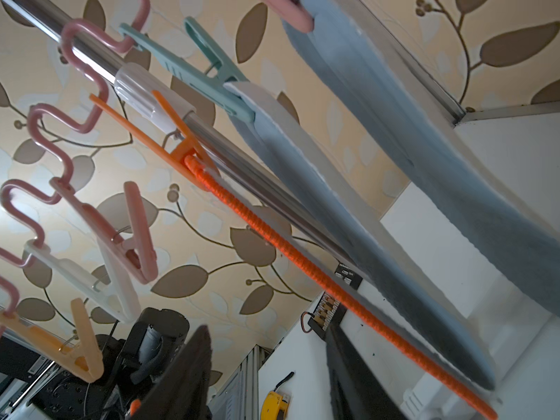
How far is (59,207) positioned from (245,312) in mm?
523

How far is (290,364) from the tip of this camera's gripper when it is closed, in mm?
494

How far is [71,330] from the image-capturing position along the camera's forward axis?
2.027 ft

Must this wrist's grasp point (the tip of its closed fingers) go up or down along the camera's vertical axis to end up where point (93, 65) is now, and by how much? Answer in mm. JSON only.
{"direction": "up", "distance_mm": 146}

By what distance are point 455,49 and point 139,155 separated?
25.34 inches

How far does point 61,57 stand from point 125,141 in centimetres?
18.9

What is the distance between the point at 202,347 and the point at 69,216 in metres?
0.661

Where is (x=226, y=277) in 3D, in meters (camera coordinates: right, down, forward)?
(-0.143, 0.167, 0.619)

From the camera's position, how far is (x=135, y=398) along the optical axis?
302 mm

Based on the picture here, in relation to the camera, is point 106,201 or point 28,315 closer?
point 106,201

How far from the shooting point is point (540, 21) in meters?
0.305

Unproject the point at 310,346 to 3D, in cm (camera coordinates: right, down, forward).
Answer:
(6.1, 26.3, 49.8)

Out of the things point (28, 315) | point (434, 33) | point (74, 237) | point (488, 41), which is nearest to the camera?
point (488, 41)

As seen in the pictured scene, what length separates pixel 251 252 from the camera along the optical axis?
606mm

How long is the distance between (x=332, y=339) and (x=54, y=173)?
69.3cm

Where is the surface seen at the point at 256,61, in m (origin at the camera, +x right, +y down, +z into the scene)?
(-0.052, -0.296, 0.493)

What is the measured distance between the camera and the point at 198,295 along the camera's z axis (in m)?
0.625

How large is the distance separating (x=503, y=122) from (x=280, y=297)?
22.22 inches

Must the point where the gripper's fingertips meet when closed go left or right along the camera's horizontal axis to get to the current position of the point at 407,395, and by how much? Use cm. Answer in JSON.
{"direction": "right", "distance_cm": 13.9}

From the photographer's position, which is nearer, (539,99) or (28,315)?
(539,99)

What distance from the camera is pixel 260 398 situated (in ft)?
1.761

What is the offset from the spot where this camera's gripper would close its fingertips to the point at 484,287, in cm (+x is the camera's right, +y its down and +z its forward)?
(24.4, 3.6, 19.8)

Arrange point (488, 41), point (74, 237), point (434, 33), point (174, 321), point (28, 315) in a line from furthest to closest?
1. point (28, 315)
2. point (74, 237)
3. point (434, 33)
4. point (488, 41)
5. point (174, 321)

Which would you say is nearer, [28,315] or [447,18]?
[447,18]

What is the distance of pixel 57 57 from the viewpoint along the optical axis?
17.84 inches

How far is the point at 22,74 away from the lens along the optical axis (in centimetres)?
45.3

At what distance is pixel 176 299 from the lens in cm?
62.2
